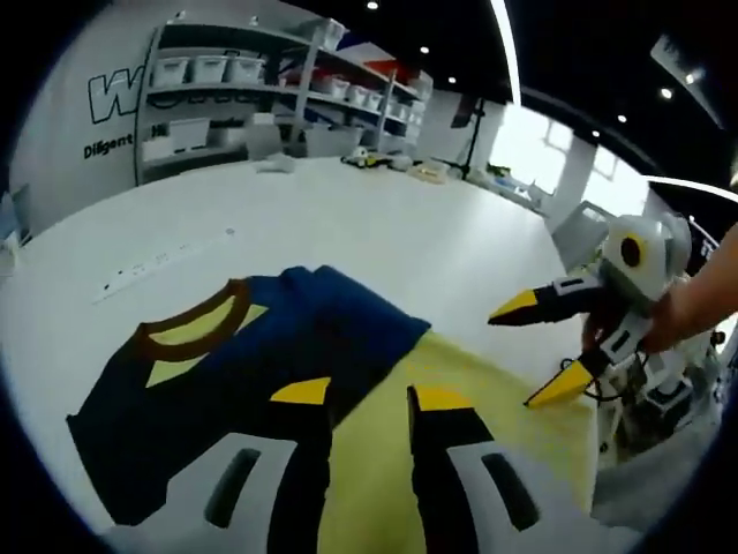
What distance separates the broad white worktop at (381, 248) from the spot at pixel (484, 230) (millimetres)? Number only.
396

What distance separates the spot at pixel (352, 465) from the spot at pixel (474, 234) (millimetres)? Number only.
571

What distance separates the spot at pixel (356, 358) from the spot at pixel (429, 306) (millimetres)? Number only.
126

